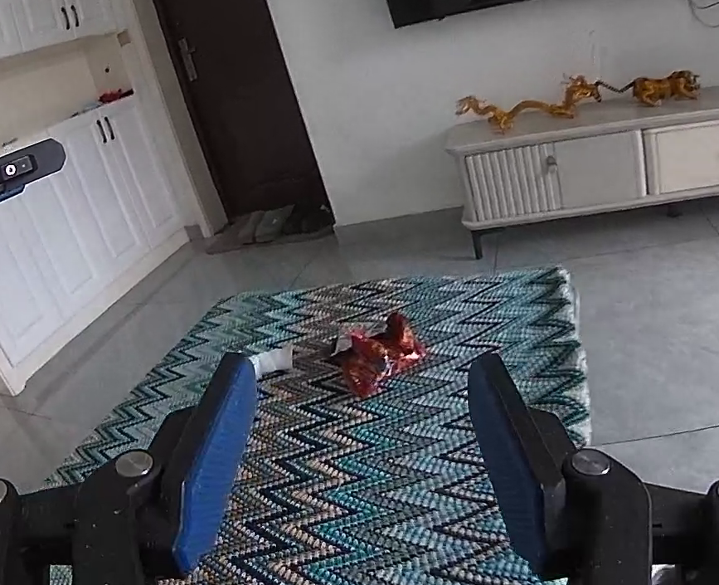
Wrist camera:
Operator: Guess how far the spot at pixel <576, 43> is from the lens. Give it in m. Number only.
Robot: 1.50
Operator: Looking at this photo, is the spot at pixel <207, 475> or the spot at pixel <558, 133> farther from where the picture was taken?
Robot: spot at pixel <558, 133>
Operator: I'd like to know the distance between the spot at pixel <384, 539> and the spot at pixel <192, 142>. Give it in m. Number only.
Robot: 2.84
